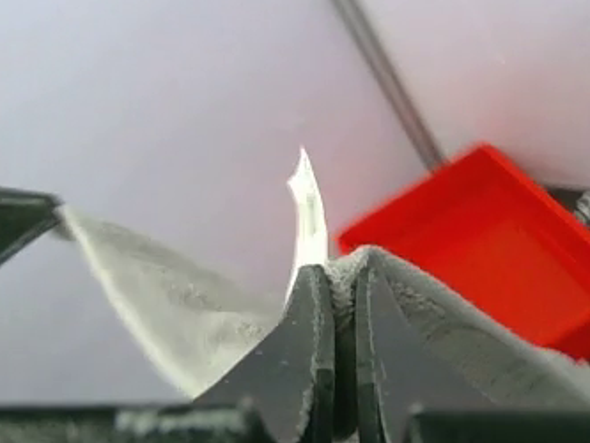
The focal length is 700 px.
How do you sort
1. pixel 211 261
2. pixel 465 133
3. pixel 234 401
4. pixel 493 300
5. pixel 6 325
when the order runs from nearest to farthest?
pixel 234 401 → pixel 6 325 → pixel 493 300 → pixel 211 261 → pixel 465 133

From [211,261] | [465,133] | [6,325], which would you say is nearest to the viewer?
[6,325]

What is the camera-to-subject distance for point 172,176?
96.0cm

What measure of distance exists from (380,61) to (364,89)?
5.2 centimetres

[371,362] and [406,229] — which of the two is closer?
[371,362]

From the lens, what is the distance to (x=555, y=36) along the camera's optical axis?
0.830m

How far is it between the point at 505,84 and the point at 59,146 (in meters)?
0.602

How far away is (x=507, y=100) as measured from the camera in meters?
0.975

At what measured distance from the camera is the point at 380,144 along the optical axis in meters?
1.146

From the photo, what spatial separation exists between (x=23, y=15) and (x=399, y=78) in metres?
0.564

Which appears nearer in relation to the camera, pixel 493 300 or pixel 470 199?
pixel 493 300

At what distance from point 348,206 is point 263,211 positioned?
0.522 feet

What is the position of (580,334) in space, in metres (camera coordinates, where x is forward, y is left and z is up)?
(0.744, -0.314, -0.124)

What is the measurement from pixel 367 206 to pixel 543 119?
325 millimetres

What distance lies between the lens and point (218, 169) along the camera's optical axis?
39.11 inches

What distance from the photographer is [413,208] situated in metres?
1.111

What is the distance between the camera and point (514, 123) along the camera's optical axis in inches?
39.46

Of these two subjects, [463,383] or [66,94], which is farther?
[66,94]

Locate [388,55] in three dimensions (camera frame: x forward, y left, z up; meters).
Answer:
(1.092, -0.151, 0.265)

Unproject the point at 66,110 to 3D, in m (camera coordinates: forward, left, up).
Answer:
(0.876, 0.280, 0.137)

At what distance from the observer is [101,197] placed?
91.9 centimetres

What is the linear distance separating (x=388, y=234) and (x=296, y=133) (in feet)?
0.743

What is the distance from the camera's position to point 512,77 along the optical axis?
935mm
